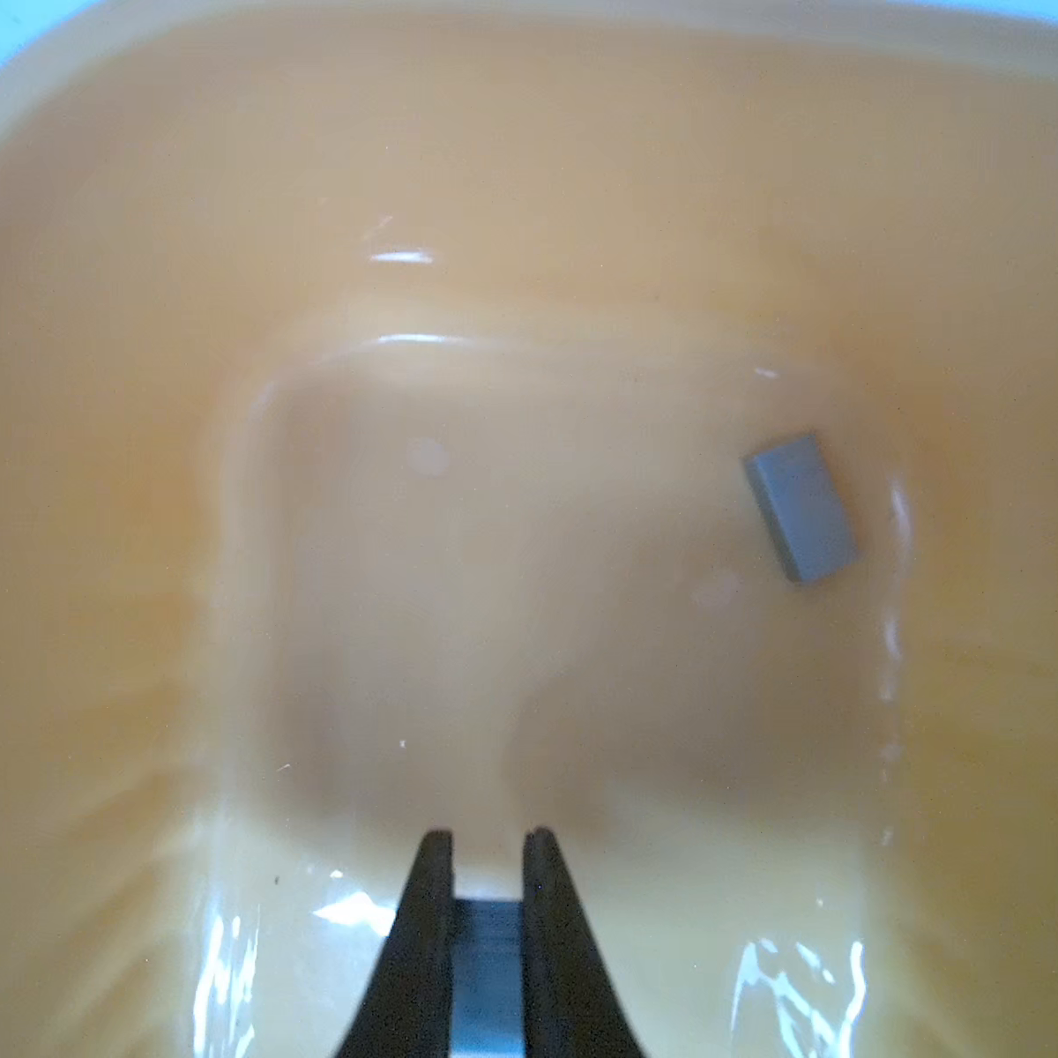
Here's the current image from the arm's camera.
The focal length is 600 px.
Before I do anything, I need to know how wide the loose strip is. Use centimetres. 1.6 centimeters
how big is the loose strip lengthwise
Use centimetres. 2.7 centimeters
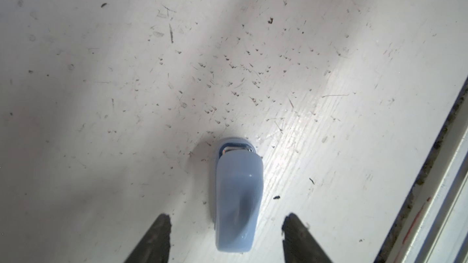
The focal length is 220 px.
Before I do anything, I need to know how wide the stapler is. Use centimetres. 2.6 centimeters
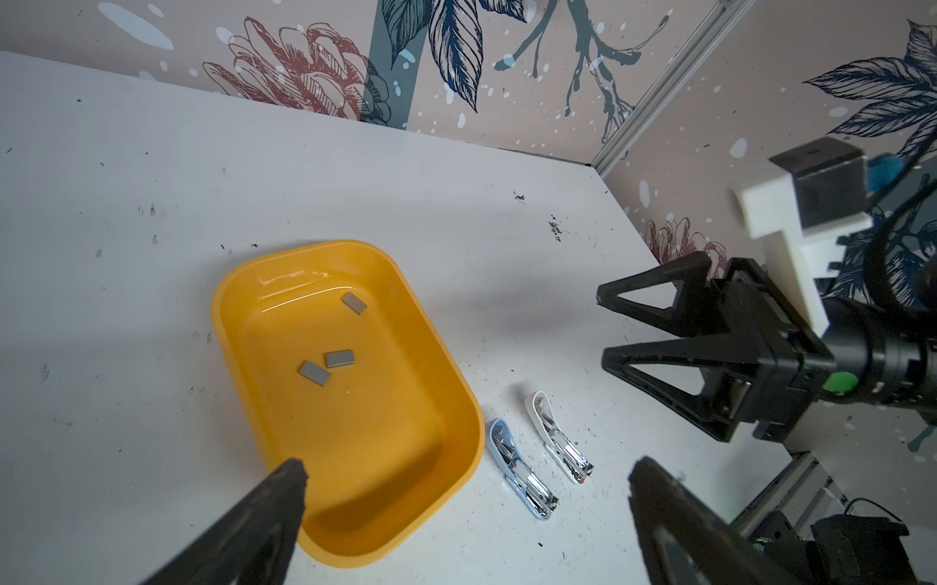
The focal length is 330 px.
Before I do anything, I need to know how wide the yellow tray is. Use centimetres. 17.2 centimeters
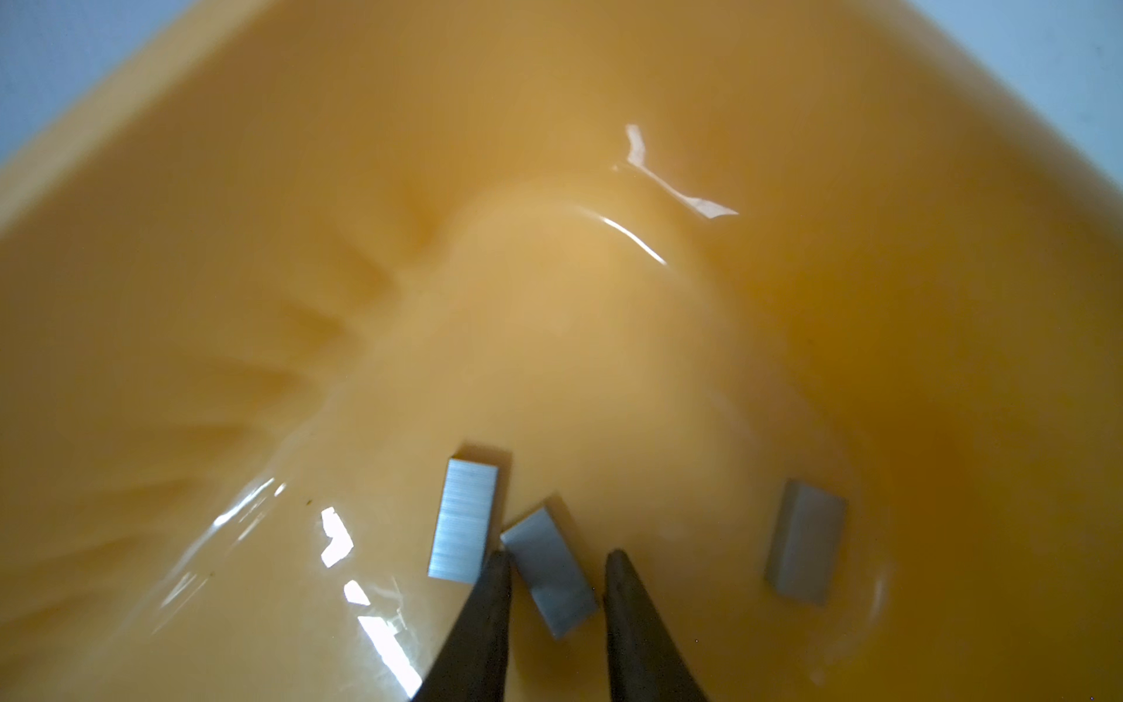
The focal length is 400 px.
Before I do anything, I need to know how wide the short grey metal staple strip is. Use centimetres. 1.3 centimeters
